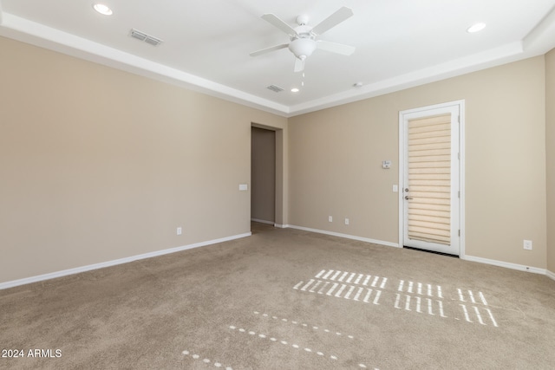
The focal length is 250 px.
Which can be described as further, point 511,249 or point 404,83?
point 404,83

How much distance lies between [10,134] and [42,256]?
1.48 m

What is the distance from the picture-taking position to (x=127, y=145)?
375 cm

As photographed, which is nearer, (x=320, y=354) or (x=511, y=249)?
(x=320, y=354)

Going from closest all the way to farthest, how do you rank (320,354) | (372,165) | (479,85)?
(320,354) < (479,85) < (372,165)

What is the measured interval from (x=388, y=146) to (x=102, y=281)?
194 inches

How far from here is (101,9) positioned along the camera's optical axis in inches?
104

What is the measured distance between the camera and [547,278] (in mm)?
3117

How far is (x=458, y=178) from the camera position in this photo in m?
3.89

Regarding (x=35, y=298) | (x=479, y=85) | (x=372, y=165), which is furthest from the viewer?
(x=372, y=165)

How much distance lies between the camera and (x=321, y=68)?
3977 mm

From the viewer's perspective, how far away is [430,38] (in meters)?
3.15

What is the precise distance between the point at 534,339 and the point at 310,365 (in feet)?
5.95

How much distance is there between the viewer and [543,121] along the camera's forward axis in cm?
326

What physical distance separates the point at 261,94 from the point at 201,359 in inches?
183

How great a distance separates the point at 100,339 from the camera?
1.93 metres

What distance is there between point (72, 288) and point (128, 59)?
3064 millimetres

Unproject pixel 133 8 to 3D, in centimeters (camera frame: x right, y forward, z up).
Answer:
(-151, 261, 186)

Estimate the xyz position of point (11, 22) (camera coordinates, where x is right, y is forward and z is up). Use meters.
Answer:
(-2.88, 2.69, 1.76)

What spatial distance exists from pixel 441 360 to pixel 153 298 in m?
2.61

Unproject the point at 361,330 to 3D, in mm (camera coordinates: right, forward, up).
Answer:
(696, 2062, -1212)

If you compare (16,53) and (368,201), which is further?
(368,201)

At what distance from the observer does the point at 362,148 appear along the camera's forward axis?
5.05 metres
